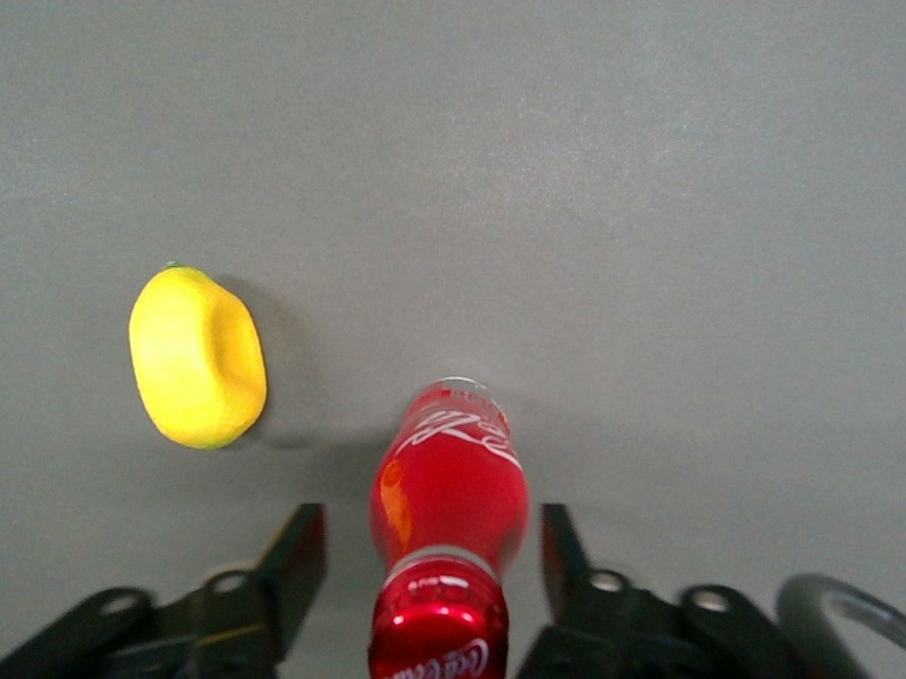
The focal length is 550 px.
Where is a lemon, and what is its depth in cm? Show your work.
Position in the image: (193, 335)
Edge pixels: (178, 265), (215, 447)
Apparent span = √((215 - 178)² + (447 - 265)²) = 186 px
True span ≈ 8.1 cm
Depth = focal length · true span / apparent span = 550 · 8.1 / 186 = 24.0 cm
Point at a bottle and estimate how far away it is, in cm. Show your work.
Position in the image: (448, 491)
Edge pixels: (371, 527), (525, 529)
Apparent span = √((525 - 371)² + (529 - 527)²) = 154 px
True span ≈ 4.0 cm
Depth = focal length · true span / apparent span = 550 · 4.0 / 154 = 14.3 cm
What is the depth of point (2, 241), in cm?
26.4
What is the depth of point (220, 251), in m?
0.266
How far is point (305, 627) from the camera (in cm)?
28.2
